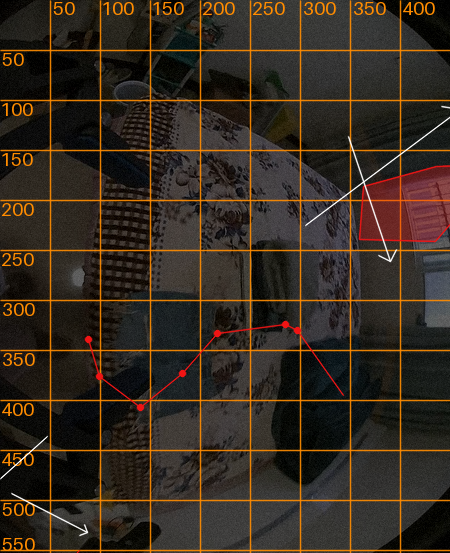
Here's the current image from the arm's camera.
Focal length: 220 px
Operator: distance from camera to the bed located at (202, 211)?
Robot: 816 mm.
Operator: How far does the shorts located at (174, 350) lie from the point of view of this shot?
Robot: 706 mm.
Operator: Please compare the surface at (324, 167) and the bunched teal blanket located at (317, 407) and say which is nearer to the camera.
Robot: The bunched teal blanket located at (317, 407).
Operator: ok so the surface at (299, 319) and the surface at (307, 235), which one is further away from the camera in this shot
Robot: The surface at (307, 235).
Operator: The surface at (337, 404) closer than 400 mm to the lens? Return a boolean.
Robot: False
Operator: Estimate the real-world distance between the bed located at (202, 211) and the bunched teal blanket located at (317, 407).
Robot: 1097 mm.
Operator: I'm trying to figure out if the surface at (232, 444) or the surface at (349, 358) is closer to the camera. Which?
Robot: The surface at (232, 444).
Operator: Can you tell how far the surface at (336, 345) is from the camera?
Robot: 1135 mm.
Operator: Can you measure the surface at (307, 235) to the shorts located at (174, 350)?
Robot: 983 mm.
